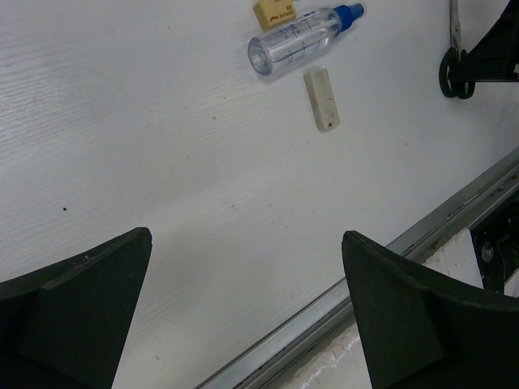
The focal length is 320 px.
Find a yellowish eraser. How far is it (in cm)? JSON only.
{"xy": [272, 12], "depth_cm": 26.5}
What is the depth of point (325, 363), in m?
0.317
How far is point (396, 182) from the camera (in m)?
0.357
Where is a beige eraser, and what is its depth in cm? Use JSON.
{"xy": [318, 83], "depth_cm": 29.0}
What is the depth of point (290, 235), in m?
0.294
